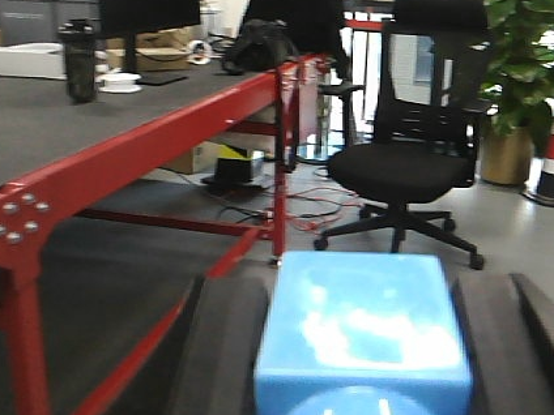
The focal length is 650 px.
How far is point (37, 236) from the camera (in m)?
1.100
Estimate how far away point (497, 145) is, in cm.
326.1
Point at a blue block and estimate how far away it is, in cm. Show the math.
Position in the image: (363, 383)
Edges: (256, 366), (468, 366)
Size in pixels = 468 − 256 = 212 px
True size ≈ 2.8 cm
Distance from the camera = focal length × true size / size in pixels = 650 × 2.8 / 212 = 8.6 cm
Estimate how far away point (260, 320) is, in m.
0.095
